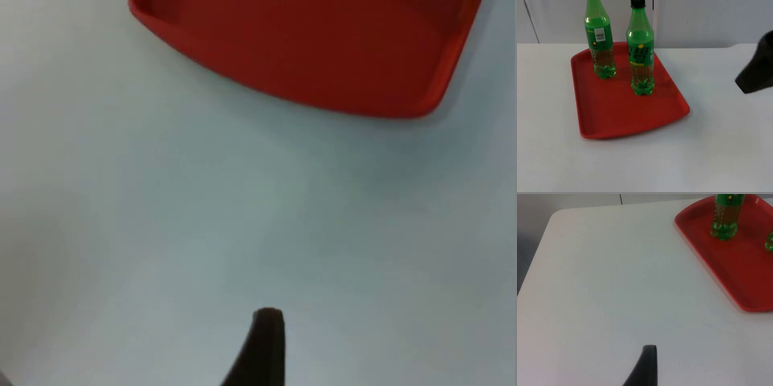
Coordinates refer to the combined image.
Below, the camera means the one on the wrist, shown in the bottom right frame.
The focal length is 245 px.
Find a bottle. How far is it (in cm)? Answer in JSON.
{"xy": [725, 218], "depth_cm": 55.6}
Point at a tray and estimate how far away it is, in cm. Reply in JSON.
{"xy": [741, 281], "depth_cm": 51.0}
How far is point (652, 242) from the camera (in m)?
0.619
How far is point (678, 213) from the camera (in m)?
0.653
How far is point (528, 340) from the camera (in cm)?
46.1
